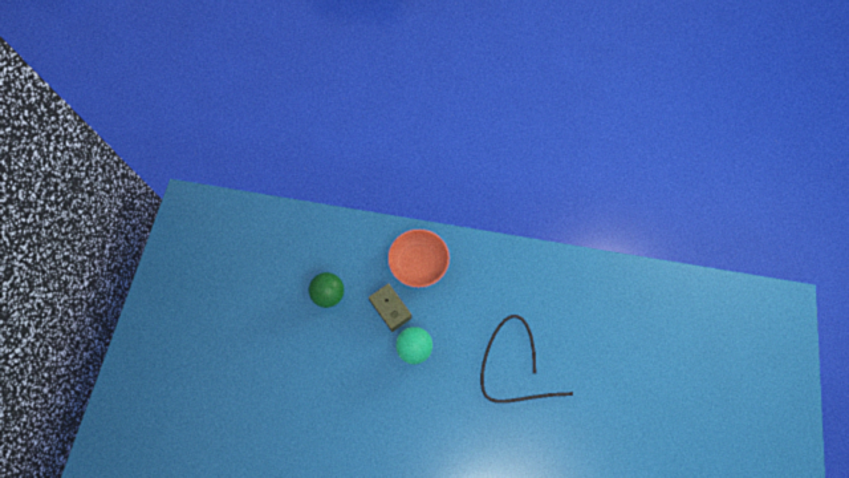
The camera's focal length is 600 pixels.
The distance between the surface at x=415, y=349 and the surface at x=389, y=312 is 80 mm.
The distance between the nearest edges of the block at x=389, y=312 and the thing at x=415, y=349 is 14 mm.
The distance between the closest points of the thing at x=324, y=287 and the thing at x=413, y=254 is 79 mm.
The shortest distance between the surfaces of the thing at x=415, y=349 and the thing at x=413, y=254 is 67 mm.
